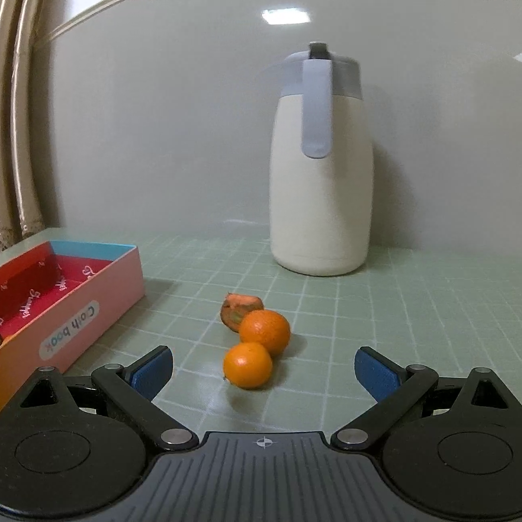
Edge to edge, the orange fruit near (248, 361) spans 33 millimeters.
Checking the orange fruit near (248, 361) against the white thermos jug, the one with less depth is the orange fruit.
